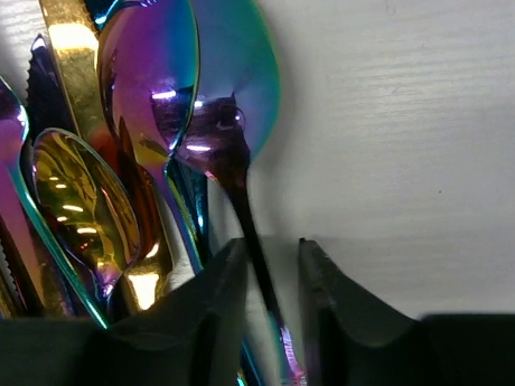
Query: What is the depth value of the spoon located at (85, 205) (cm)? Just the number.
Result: 13.2
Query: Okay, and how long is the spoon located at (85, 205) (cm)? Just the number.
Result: 4.9
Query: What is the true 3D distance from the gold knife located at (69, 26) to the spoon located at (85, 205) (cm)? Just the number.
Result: 5.6
